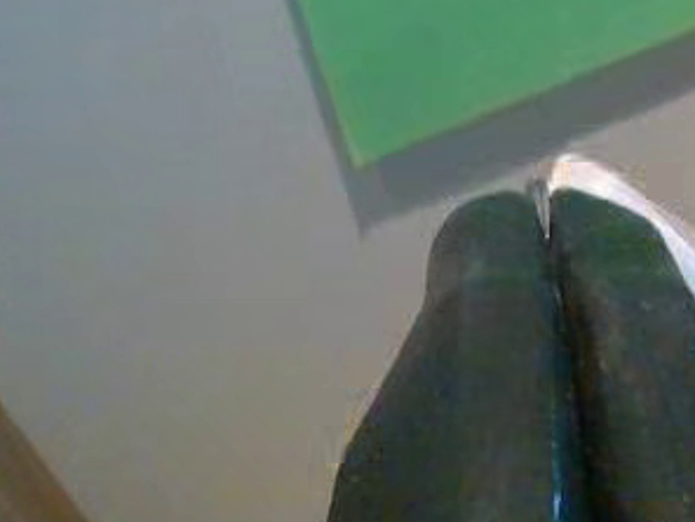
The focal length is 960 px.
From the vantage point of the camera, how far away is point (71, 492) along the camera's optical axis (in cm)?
73.7

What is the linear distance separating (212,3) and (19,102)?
0.126 m

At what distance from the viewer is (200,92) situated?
608mm

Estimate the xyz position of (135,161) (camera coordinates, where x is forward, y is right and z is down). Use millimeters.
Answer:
(619, -132, -64)

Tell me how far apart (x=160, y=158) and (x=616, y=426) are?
0.583 m

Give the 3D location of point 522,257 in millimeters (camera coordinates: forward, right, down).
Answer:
(78, 14, 0)

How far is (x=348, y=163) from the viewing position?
26.07 inches

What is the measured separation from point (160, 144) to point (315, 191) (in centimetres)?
11.0

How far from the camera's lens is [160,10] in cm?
57.7

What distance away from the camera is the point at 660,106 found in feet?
2.379

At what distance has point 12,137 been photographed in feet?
1.939

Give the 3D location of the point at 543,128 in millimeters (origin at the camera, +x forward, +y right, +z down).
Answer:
(697, 146, -99)

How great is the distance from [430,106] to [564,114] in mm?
112

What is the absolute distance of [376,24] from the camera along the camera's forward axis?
2.026 feet

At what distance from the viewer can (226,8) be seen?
586 mm

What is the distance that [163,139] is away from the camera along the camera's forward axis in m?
0.618
